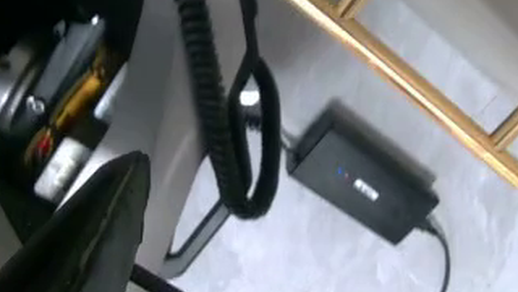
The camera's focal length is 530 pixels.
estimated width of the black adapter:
12 centimetres.
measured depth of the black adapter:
77 centimetres.
